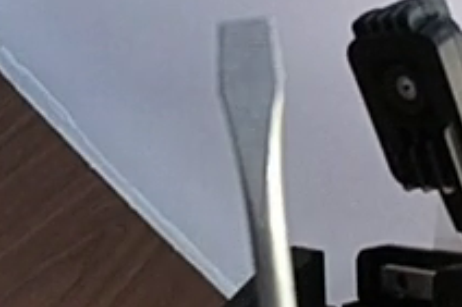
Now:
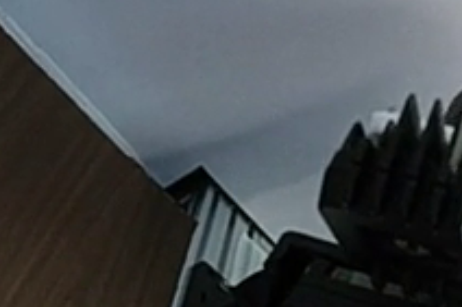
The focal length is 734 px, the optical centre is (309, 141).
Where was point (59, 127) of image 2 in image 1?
[186, 301]
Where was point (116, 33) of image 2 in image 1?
[241, 205]
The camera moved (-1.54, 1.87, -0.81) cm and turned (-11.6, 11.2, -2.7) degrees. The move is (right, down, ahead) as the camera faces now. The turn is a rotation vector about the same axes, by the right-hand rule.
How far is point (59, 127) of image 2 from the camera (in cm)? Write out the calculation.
Same point in image 1: (186, 301)
Lens distortion: too large to triangulate
Depth by eye ≈ 64.7 cm
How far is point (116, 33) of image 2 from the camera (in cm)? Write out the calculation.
Same point in image 1: (241, 205)
Lens distortion: too large to triangulate
Depth by eye ≈ 71.2 cm
